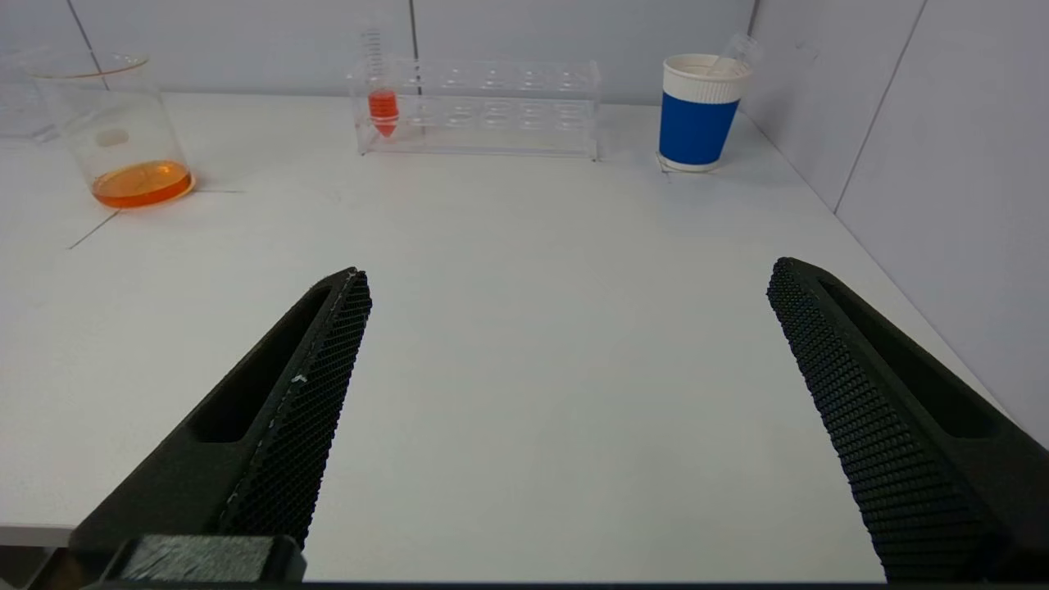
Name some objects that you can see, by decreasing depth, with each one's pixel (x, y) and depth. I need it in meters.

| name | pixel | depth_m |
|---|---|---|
| clear test tube rack | [445, 106] | 0.621 |
| blue paper cup | [698, 111] | 0.466 |
| clear plastic beaker | [114, 121] | 0.394 |

